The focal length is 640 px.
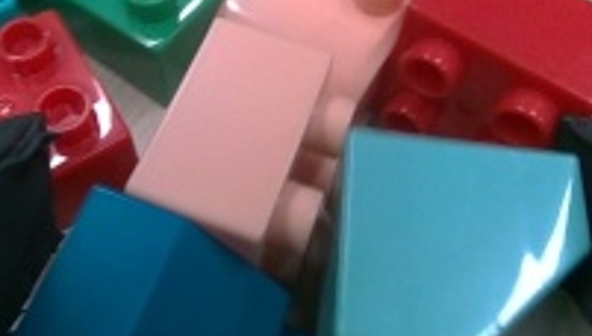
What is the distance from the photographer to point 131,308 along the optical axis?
0.07 meters

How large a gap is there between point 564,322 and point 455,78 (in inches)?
1.77

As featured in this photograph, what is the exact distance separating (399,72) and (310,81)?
0.085ft

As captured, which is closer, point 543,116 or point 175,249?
point 175,249

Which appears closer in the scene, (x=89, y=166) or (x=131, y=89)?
(x=89, y=166)

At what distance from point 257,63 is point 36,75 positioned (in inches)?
1.56

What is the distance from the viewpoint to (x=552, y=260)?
0.253 ft

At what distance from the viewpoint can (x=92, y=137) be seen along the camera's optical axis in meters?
0.09

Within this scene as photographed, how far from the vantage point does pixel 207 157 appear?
82mm

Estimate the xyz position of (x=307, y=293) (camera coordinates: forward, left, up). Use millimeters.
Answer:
(111, -2, -21)

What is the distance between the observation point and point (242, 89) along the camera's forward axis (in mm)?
84

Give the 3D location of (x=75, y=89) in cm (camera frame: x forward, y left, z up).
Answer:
(9.3, 3.3, 1.2)

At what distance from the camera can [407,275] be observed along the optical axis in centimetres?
8.2

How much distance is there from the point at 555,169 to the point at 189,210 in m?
0.04

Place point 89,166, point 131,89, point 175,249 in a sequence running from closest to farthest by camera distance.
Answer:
point 175,249
point 89,166
point 131,89

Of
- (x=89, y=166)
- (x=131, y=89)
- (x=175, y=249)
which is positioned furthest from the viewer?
(x=131, y=89)

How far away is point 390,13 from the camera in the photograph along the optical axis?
109 millimetres

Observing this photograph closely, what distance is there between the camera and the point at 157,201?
0.07 meters

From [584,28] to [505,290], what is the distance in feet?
0.15

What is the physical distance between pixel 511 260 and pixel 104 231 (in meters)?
0.05

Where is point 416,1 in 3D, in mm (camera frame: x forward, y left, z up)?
(103, -19, 27)

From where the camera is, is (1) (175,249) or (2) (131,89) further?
(2) (131,89)

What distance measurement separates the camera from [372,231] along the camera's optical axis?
0.277 ft
